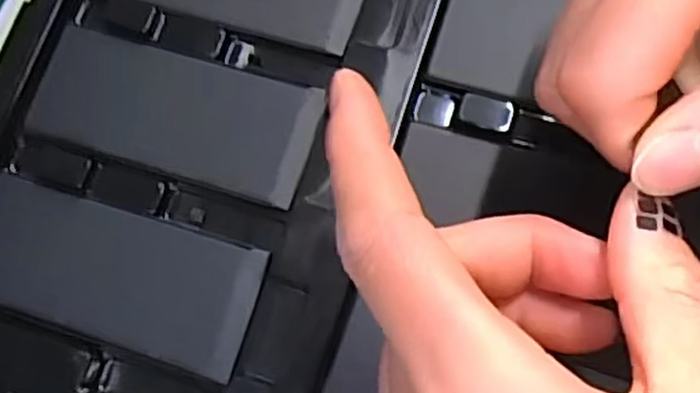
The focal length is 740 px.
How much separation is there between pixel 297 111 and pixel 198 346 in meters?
0.084

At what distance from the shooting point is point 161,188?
25.2cm

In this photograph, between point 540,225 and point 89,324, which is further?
point 89,324

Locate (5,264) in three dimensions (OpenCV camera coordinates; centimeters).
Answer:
(-11.5, 2.3, 24.8)

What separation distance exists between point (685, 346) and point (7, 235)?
21.1cm

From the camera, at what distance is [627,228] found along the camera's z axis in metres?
0.157

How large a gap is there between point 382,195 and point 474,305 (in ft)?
0.092

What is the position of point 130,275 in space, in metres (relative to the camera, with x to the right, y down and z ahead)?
(-0.072, 0.026, 0.245)

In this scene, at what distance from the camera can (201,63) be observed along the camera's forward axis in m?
0.261

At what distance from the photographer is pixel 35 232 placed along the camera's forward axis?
0.250 metres

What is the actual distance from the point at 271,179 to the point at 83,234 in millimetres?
66

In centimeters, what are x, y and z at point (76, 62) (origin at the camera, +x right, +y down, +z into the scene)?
(-9.8, -4.8, 26.7)

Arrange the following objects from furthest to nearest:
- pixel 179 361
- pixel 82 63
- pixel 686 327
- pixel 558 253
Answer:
pixel 82 63 > pixel 179 361 > pixel 558 253 > pixel 686 327

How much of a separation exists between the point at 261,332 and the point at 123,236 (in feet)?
0.187

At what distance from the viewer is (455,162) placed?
0.808 ft

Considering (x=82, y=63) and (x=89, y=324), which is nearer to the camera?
(x=89, y=324)

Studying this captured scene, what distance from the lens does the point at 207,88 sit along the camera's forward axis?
25.9 centimetres

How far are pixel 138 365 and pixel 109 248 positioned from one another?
0.040 m

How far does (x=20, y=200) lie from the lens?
253mm

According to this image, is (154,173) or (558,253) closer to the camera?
(558,253)

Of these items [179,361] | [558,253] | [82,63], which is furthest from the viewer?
[82,63]

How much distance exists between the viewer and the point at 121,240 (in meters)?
0.247

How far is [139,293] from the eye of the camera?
243 mm
